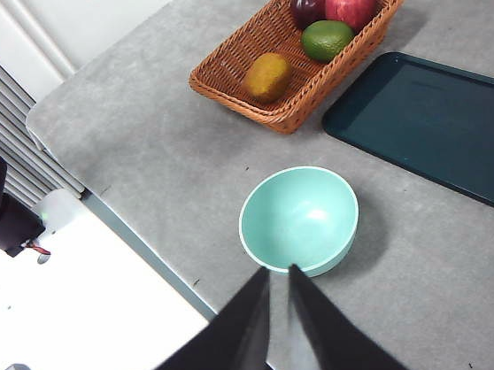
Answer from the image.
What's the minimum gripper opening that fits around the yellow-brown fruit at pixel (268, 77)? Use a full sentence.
The span of the yellow-brown fruit at pixel (268, 77) from edge to edge is 5.5 centimeters.
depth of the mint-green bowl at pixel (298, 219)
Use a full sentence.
The distance between the lens and the mint-green bowl at pixel (298, 219) is 43.0 centimeters.
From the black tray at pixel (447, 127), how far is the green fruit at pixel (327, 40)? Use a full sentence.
The straight-line distance between the black tray at pixel (447, 127) and the green fruit at pixel (327, 40) is 19.5 centimeters.
